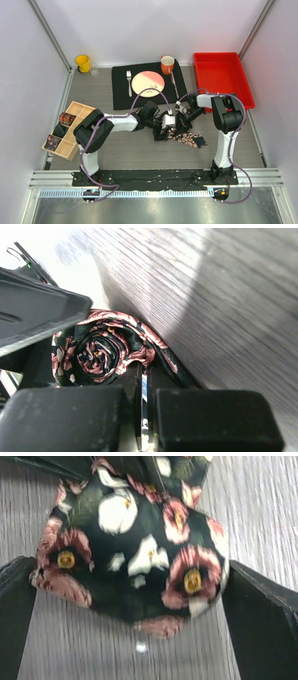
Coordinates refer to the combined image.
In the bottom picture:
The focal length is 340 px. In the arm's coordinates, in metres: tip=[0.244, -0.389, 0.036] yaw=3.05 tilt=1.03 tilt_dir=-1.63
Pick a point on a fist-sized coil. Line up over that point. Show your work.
Fist-sized coil: at (131, 562)
Spot straight below the gripper: (128, 566)
Offset right in the picture ≈ 0.002 m
Offset up in the picture ≈ 0.000 m
Picture right, in the arm's axes = (cos(yaw), sin(yaw)) = (cos(3.05), sin(3.05)) = (-0.996, 0.091)
Picture up, in the arm's axes = (-sin(yaw), cos(yaw)) = (-0.091, -0.996)
Move = offset right * picture right + offset up * picture up = 0.002 * (-0.996, 0.091) + 0.000 * (-0.091, -0.996) = (-0.002, 0.000) m
Goal = tip + move = (0.244, -0.389) + (-0.002, 0.000) = (0.242, -0.389) m
Length of the move = sqrt((-0.002)^2 + 0.000^2) = 0.002 m
Lined up before moving (within 0.02 m)? 0.002 < 0.02, so yes
